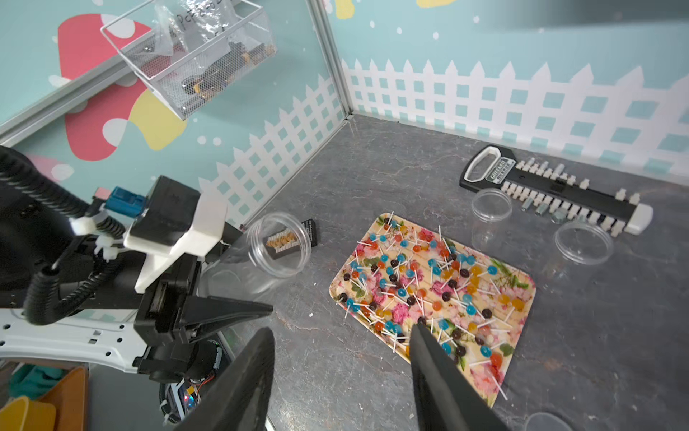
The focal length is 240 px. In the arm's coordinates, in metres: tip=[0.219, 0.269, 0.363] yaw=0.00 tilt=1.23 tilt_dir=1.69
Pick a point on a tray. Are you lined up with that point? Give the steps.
Tray: pixel (522, 295)
Spot straight below the gripper: (419, 419)
Offset right in the picture ≈ 0.191 m
Offset up in the picture ≈ 0.141 m
Picture right, in the arm's axes = (cos(yaw), sin(yaw)) = (cos(0.00), sin(0.00)) = (1.000, 0.000)
Picture up, in the arm's axes = (-sin(yaw), cos(yaw)) = (0.000, 1.000)
Move = offset right · picture right + offset up · picture up = 0.191 · (1.000, 0.000) + 0.141 · (0.000, 1.000) = (0.191, 0.141) m
Goal = tip + move = (0.219, 0.269) + (0.191, 0.141) = (0.410, 0.410) m
Distance to move = √(0.191² + 0.141²) = 0.237 m
Lined up (within 0.02 m)? 0.237 ≥ 0.02, so no
